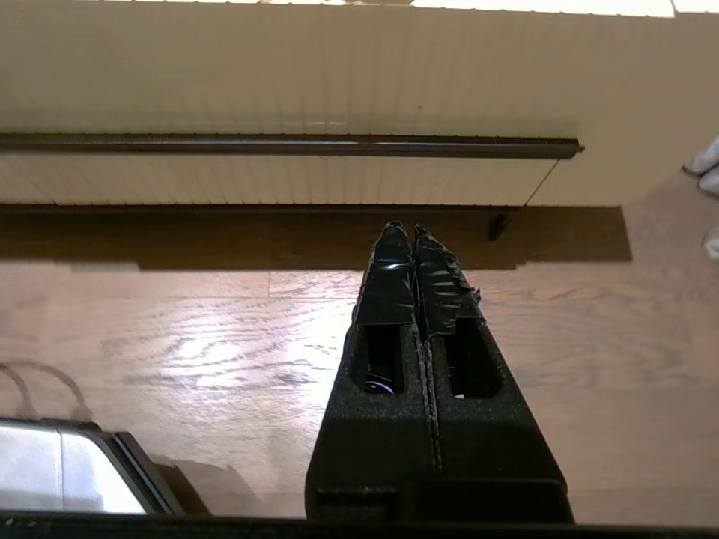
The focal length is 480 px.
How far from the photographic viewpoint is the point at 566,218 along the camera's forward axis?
2.468ft

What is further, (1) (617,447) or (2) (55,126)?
(1) (617,447)

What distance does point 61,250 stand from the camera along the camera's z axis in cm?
70.6

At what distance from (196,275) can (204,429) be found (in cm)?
21.4

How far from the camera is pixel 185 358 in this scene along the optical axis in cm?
66.2

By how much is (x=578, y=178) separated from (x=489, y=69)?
233mm

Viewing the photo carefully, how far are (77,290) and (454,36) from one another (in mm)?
611

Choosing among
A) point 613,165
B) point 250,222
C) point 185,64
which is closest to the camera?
point 185,64

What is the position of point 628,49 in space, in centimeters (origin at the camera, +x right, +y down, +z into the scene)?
(20.6, -16.9, 36.7)

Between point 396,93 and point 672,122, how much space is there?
10.56 inches

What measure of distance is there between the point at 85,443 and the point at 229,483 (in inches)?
10.38

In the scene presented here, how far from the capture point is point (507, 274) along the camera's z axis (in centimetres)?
72.0

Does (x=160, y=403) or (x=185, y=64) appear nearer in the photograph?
(x=185, y=64)

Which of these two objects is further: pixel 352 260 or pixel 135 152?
pixel 352 260

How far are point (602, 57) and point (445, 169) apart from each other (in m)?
0.197

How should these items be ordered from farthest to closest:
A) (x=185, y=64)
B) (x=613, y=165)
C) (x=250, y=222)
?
(x=250, y=222), (x=613, y=165), (x=185, y=64)

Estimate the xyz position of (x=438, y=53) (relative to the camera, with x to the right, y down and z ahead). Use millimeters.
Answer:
(61, -166, 371)

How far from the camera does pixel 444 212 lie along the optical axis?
727mm

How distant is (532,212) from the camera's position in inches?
29.72

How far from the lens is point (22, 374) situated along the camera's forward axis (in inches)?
25.59

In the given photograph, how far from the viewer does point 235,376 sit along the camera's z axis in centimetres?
65.6

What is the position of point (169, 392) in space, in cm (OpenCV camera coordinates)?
(-25.4, 16.5, 64.7)

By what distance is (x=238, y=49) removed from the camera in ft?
1.203
